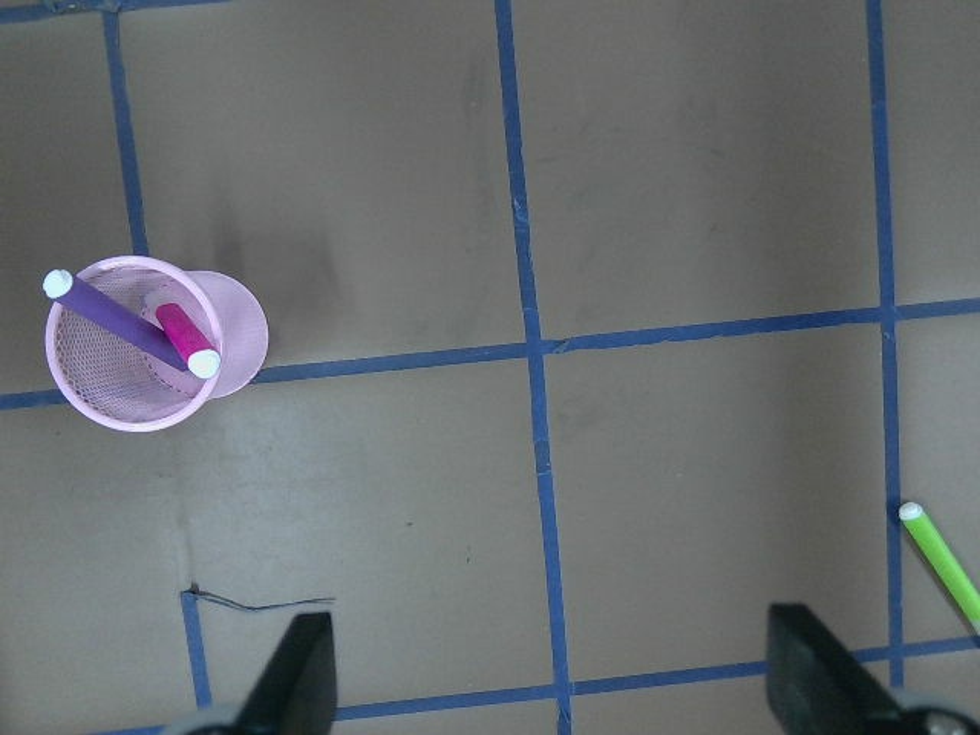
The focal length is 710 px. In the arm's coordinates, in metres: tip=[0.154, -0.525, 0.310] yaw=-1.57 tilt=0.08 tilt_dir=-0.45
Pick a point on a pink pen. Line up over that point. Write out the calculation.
Pink pen: pixel (202, 359)
Going straight down, the gripper lands at: (497, 434)
Gap right in the image ≈ -0.151 m
Gap up in the image ≈ 0.058 m
Image right, in the arm's axes = (cos(yaw), sin(yaw)) = (cos(-1.57), sin(-1.57)) = (0.001, -1.000)
Image up, in the arm's axes = (-sin(yaw), cos(yaw)) = (1.000, 0.001)
Move = gap right * image right + gap up * image up = -0.151 * (0.001, -1.000) + 0.058 * (1.000, 0.001) = (0.058, 0.151) m
New position = tip + move = (0.154, -0.525) + (0.058, 0.151) = (0.212, -0.374) m
Distance to move = sqrt(0.058^2 + 0.151^2) = 0.162 m
Already lined up (within 0.02 m)? 0.162 >= 0.02, so no
